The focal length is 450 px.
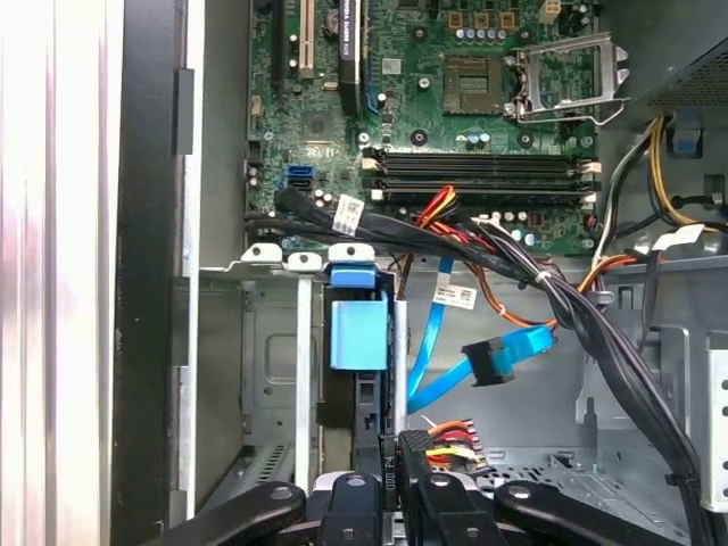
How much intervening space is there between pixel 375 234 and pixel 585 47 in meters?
0.204

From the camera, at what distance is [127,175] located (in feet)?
0.517

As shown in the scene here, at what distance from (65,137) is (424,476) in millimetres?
360

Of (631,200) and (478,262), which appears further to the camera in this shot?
(631,200)

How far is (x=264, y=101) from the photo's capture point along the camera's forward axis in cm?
31.6

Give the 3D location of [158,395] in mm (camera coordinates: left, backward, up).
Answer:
(70, -155, -41)

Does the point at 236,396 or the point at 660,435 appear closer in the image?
the point at 660,435

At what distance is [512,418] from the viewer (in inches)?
12.86

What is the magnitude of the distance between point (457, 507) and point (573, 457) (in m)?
0.270

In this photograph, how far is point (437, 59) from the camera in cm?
31.9

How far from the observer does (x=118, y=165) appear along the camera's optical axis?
15.8 cm

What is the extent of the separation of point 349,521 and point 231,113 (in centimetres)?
25.0

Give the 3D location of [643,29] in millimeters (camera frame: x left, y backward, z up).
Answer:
(-175, -277, 154)

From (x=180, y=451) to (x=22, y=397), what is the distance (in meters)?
0.253

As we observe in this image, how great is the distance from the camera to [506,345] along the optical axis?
0.488 ft

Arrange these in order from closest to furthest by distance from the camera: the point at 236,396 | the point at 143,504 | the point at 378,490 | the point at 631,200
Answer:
the point at 378,490, the point at 143,504, the point at 236,396, the point at 631,200

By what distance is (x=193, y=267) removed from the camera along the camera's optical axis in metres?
0.164

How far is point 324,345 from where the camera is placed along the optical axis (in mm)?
177

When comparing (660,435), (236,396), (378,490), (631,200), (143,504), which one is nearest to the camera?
(378,490)

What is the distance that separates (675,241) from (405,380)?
6.59 inches

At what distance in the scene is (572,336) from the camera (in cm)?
32.7

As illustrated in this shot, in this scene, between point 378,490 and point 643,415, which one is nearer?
point 378,490

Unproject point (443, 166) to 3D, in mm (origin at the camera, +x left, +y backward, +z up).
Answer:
(-56, -308, 76)
